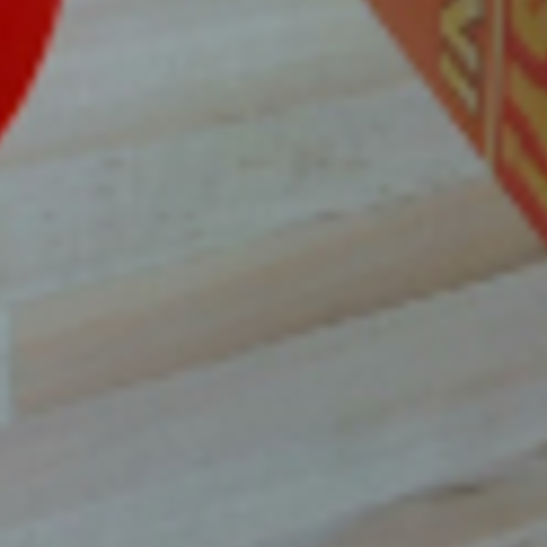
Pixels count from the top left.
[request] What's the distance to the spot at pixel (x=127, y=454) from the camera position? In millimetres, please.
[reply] 383 millimetres
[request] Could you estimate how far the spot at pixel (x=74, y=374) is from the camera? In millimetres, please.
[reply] 359 millimetres
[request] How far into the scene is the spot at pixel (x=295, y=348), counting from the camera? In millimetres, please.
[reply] 395 millimetres
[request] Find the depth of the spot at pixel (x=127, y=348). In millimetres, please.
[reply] 364 millimetres
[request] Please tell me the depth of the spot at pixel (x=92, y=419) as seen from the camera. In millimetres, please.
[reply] 370 millimetres
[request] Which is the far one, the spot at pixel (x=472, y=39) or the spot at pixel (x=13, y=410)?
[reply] The spot at pixel (x=13, y=410)
